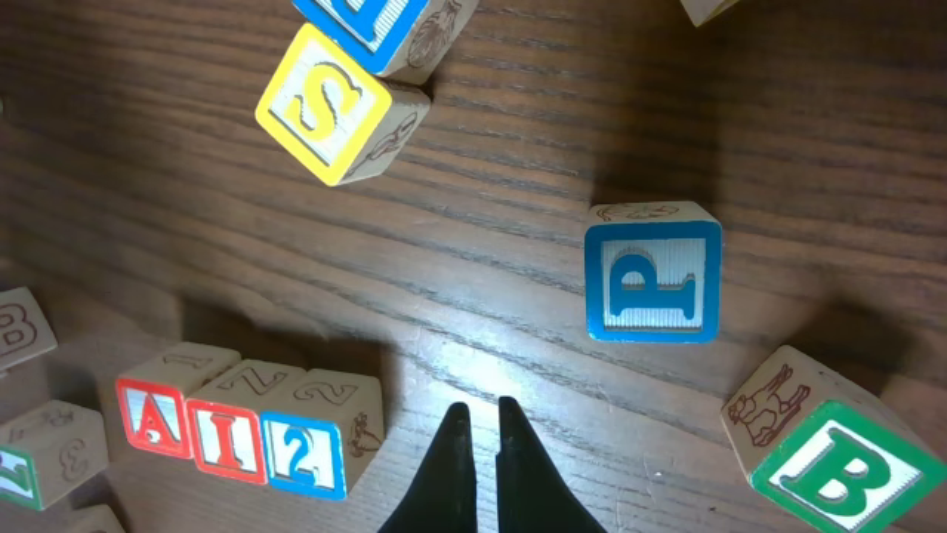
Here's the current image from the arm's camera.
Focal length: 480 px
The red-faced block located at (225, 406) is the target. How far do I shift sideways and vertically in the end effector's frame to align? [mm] Go 81 mm left and 37 mm down.
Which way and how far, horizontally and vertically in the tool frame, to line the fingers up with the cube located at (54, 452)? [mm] Move 177 mm left and 86 mm down.
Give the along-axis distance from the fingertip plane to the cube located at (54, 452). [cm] The cube located at (54, 452): 7.8 cm.
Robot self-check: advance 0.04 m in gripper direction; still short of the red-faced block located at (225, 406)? yes
